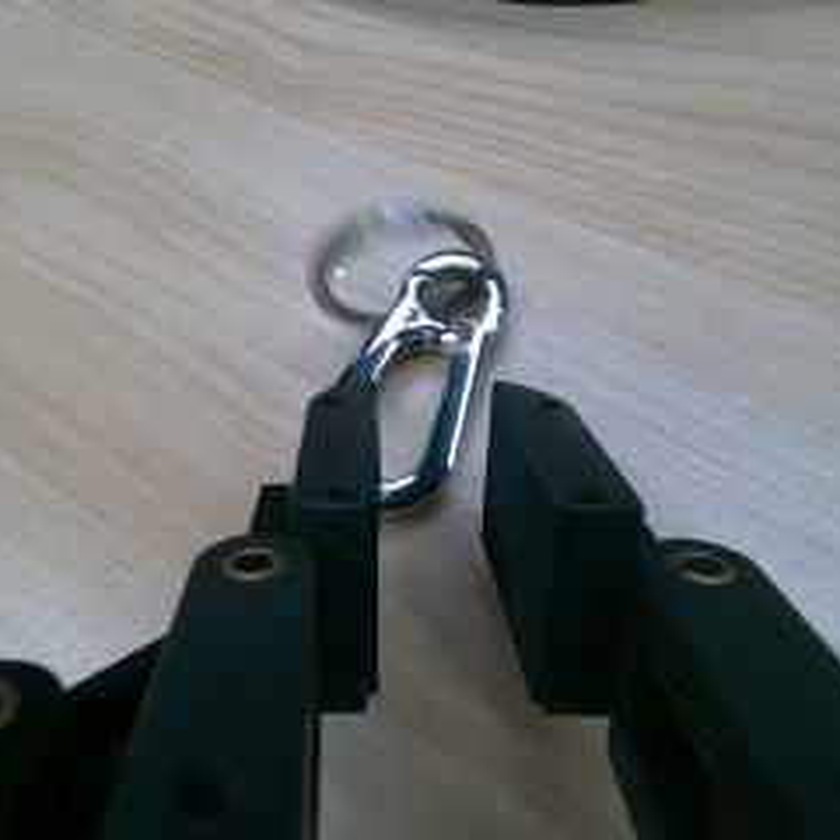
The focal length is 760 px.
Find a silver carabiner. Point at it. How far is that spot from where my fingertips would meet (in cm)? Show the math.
Where the fingertips would meet: pixel (429, 464), depth ≈ 11.2 cm
Silver carabiner: pixel (449, 306), depth ≈ 13.1 cm
Forward = object depth − fingertip depth = 13.1 − 11.2 = 1.9 cm
Right of the fingertips ≈ 0.5 cm
Down from the fingertips ≈ -2.6 cm
Straight-line distance = √(forward² + right² + down²) = √(1.9² + 0.5² + (-2.6)²) = 3.3 cm
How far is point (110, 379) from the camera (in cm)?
14.0
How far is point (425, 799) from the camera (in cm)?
10.3
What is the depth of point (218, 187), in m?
0.157
